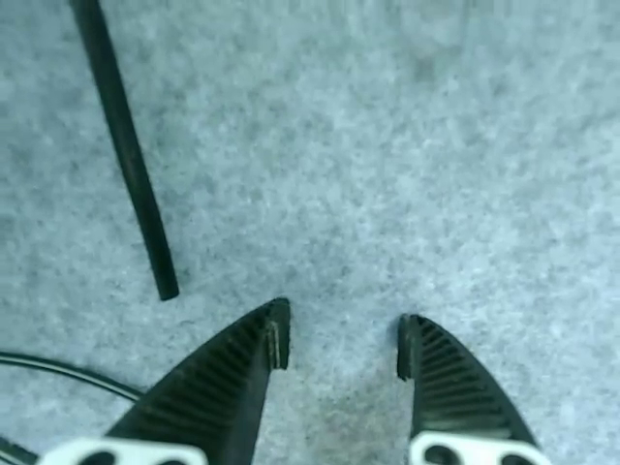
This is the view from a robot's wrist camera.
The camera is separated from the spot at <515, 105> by 12.8 centimeters.
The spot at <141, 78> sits 13.2 centimeters from the camera.
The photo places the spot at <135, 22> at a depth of 12.6 centimeters.
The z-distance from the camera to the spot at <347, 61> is 12.4 centimeters.
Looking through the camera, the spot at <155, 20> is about 12.7 centimeters away.
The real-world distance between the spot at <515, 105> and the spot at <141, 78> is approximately 11.1 centimeters.
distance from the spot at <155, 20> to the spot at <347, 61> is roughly 5.7 centimeters
